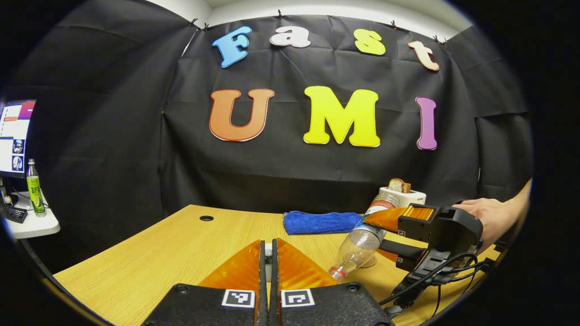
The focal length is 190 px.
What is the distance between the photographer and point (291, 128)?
0.711m

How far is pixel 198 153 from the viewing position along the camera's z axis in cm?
68.7

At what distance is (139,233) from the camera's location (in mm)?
308

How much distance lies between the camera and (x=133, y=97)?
482 millimetres

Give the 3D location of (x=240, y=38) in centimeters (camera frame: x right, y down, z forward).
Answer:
(-26.3, -83.1, 77.4)

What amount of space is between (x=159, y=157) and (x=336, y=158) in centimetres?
76.7

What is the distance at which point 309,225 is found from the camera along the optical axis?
1.789 ft

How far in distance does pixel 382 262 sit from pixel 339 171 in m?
0.430

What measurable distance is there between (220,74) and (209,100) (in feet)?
0.599

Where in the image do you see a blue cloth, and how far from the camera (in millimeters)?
(322, 222), 576 millimeters

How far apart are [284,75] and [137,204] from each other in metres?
0.924

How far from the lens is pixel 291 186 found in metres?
0.684

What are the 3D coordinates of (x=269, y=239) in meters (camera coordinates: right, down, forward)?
(-0.053, 0.241, 0.455)

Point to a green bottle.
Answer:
[34,188]

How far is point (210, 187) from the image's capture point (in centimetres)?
69.2

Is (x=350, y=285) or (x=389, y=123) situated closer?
(x=350, y=285)

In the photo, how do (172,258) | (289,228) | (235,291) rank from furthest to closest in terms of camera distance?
(289,228)
(172,258)
(235,291)

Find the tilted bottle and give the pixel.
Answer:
[360, 245]

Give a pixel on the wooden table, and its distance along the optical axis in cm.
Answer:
(164, 253), 27.2 cm

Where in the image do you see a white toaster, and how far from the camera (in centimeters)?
(402, 193), 53.5 centimeters

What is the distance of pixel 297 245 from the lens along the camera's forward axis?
43.5 centimetres
